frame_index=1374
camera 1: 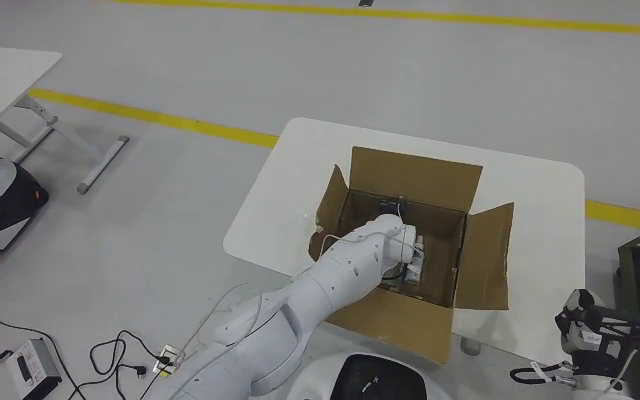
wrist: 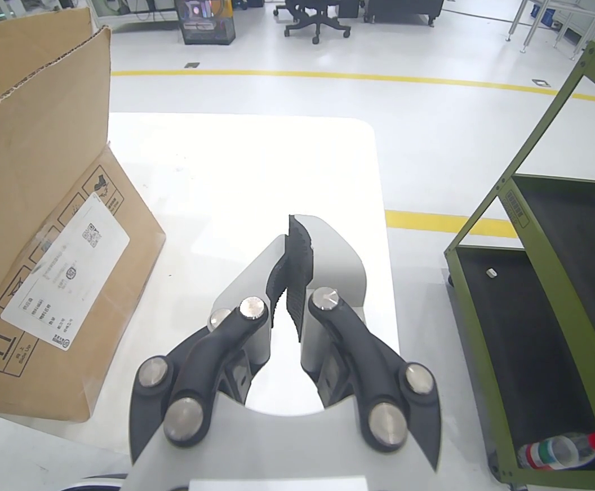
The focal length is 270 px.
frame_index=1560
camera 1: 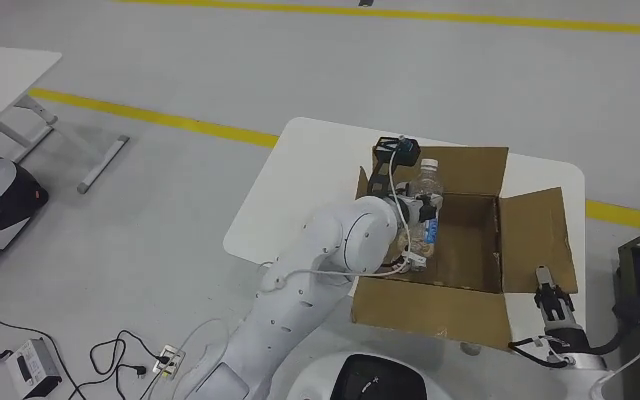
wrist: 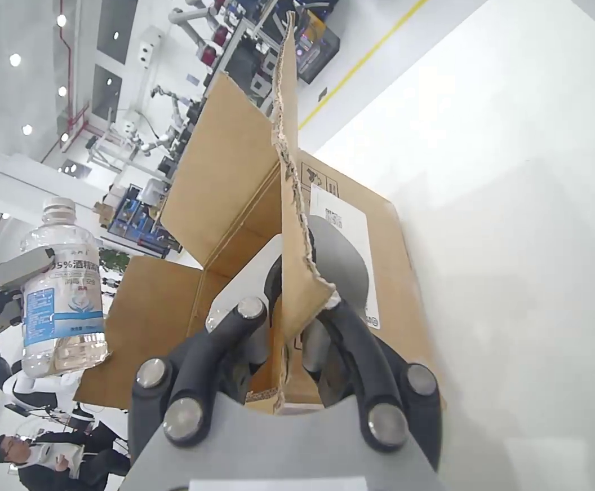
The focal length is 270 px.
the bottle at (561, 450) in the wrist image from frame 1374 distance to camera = 0.50 m
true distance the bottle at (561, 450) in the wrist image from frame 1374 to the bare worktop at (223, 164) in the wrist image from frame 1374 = 0.87 m
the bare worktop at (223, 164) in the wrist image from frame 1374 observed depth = 0.48 m
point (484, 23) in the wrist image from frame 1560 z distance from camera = 0.34 m
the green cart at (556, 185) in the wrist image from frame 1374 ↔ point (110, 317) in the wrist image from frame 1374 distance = 1.00 m
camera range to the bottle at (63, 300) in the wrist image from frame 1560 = 0.23 m
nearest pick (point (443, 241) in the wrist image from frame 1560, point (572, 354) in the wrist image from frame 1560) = point (572, 354) in the wrist image from frame 1560
